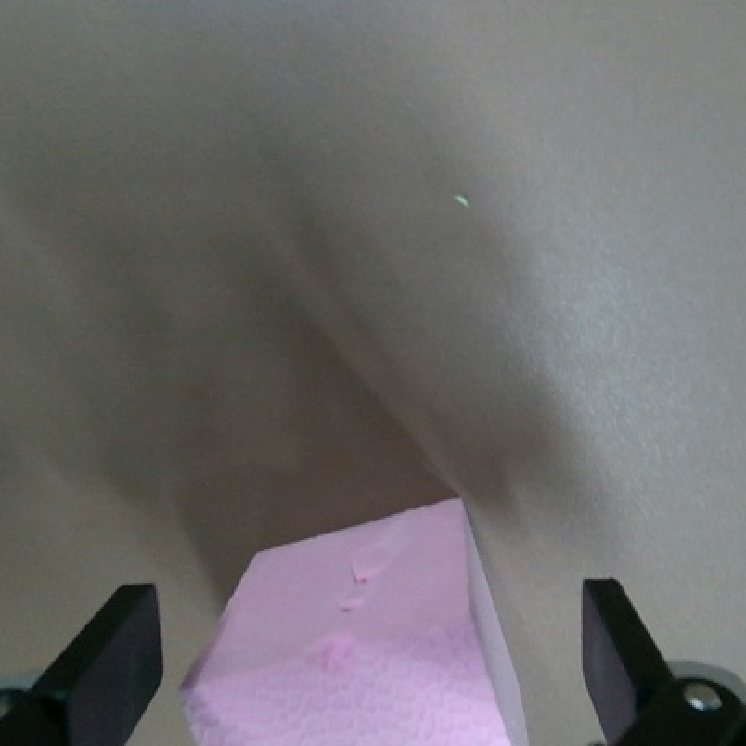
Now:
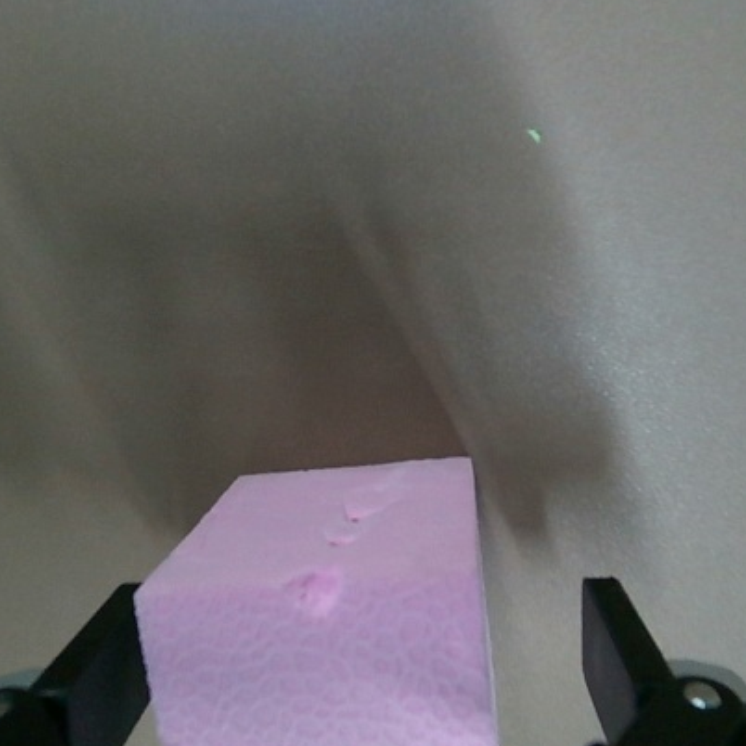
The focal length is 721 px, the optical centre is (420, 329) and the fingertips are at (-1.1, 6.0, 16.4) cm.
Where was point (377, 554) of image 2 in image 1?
[386, 612]
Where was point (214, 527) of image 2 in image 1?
[240, 611]
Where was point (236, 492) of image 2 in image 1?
[255, 571]
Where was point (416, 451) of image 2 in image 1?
[409, 498]
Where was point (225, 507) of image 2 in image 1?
[246, 588]
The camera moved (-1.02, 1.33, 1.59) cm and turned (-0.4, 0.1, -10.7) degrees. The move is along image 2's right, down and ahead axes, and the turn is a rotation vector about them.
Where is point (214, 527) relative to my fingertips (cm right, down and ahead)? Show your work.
In image 1: (240, 611)
Lens distortion: small
With the camera's turn undone = (240, 611) rotated by (0.4, -0.1, 10.7) degrees = (190, 567)
Shift in y = 567 - 527 = 40 px
Pixels from centre = 567 - 329 = 238 px
Depth = (focal length × move down - pixels from centre × move ahead) / shift = (721 × 1.33 - 238 × 1.59) / 40 = (958.93 - 378.42) / 40 = 580.51 / 40 = 14.5 cm
Right of the camera = (x - centre x) × depth / focal length = (214 - 420) × 14.5 / 721 = -4.1 cm
Down from the camera = (y - centre y) × depth / focal length = (527 - 329) × 14.5 / 721 = 4.0 cm
Offset = (right, down, depth) - fingertips = (-4.1, 4.0, 14.5) - (-1.1, 6.0, 16.4) = (-3.0, -2.0, -1.9) cm
Would closing now pinch that exact spot? no
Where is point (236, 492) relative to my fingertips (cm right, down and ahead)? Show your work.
In image 1: (255, 571)
Lens distortion: small
With the camera's turn undone = (255, 571) rotated by (0.4, -0.1, 10.7) degrees = (213, 531)
Shift in y = 531 - 492 = 39 px
Pixels from centre = 531 - 329 = 202 px
Depth = (focal length × move down - pixels from centre × move ahead) / shift = (721 × 1.33 - 202 × 1.59) / 39 = (958.93 - 321.18) / 39 = 637.75 / 39 = 16.4 cm
Right of the camera = (x - centre x) × depth / focal length = (236 - 420) × 16.4 / 721 = -4.2 cm
Down from the camera = (y - centre y) × depth / focal length = (492 - 329) × 16.4 / 721 = 3.7 cm
Offset = (right, down, depth) - fingertips = (-4.2, 3.7, 16.4) - (-1.1, 6.0, 16.4) = (-3.1, -2.3, 0.0) cm
Would closing now pinch that exact spot? no
